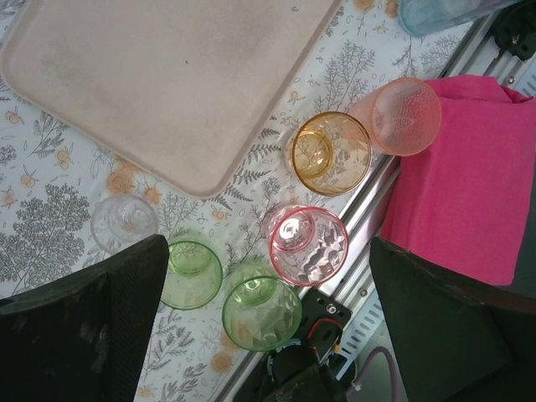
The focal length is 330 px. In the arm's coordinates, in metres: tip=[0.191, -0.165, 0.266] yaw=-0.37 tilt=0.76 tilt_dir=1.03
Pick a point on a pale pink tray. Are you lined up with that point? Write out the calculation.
Pale pink tray: pixel (168, 84)
Where the gripper would land, going straight down: (236, 190)
Gap right in the image: about -0.076 m
Gap up in the image: about 0.124 m
Image right, in the arm's axes = (cos(yaw), sin(yaw)) = (cos(-0.37), sin(-0.37)) = (0.932, -0.362)
Image up, in the arm's axes = (-sin(yaw), cos(yaw)) = (0.362, 0.932)
Move = gap right * image right + gap up * image up = -0.076 * (0.932, -0.362) + 0.124 * (0.362, 0.932) = (-0.026, 0.143) m
New position = tip + move = (0.191, -0.165) + (-0.026, 0.143) = (0.165, -0.022) m
Distance to move = sqrt((-0.026)^2 + 0.143^2) = 0.145 m
Lined up (within 0.02 m)? 0.145 >= 0.02, so no
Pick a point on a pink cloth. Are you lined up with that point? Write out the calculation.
Pink cloth: pixel (465, 176)
Where the gripper would land, going straight down: (236, 190)
Gap right in the image: about 0.275 m
Gap up in the image: about 0.016 m
Image right, in the arm's axes = (cos(yaw), sin(yaw)) = (cos(-0.37), sin(-0.37)) = (0.932, -0.362)
Image up, in the arm's axes = (-sin(yaw), cos(yaw)) = (0.362, 0.932)
Move = gap right * image right + gap up * image up = 0.275 * (0.932, -0.362) + 0.016 * (0.362, 0.932) = (0.262, -0.085) m
New position = tip + move = (0.191, -0.165) + (0.262, -0.085) = (0.453, -0.250) m
Distance to move = sqrt(0.262^2 + (-0.085)^2) = 0.275 m
Lined up (within 0.02 m)? 0.275 >= 0.02, so no
